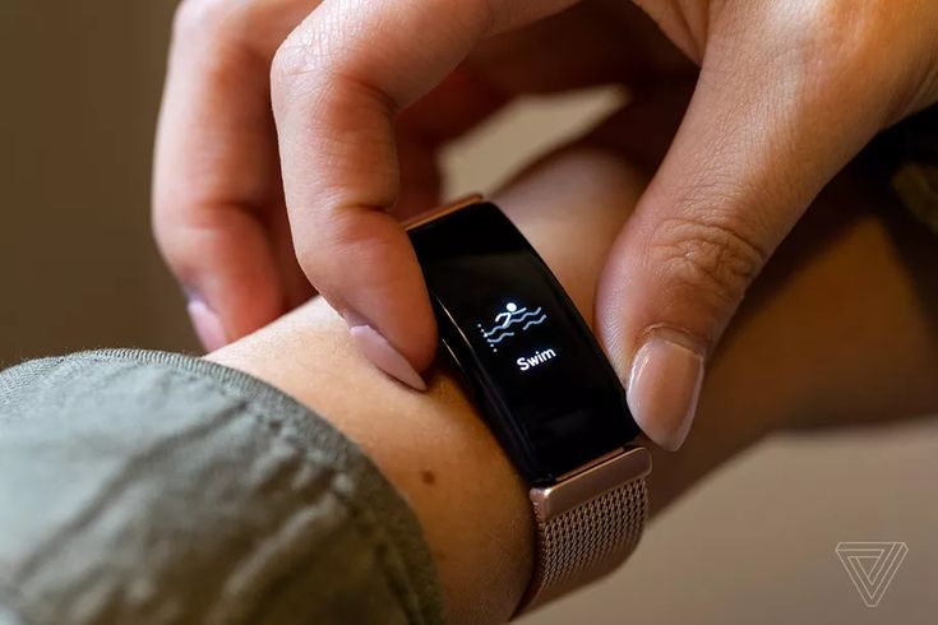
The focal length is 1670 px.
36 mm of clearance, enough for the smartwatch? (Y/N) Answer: Y
